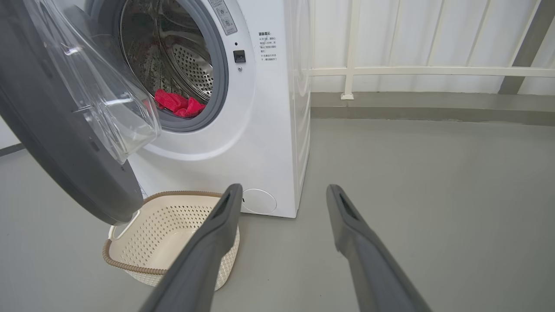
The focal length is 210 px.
shallower of the washing machine located at (265, 143) and the low kerb located at (434, 103): The washing machine
nearer to lens (the cream basket located at (164, 225) / the white railing located at (416, 72)): The cream basket
more distant: the surface at (360, 24) or the surface at (308, 86): The surface at (360, 24)
depth to the surface at (313, 288): 51.3 centimeters
the surface at (432, 82) distance from viewpoint: 125.3 centimeters
the surface at (495, 47) depth: 101.1 centimeters
more distant of the surface at (97, 172) / the surface at (394, 128): The surface at (394, 128)
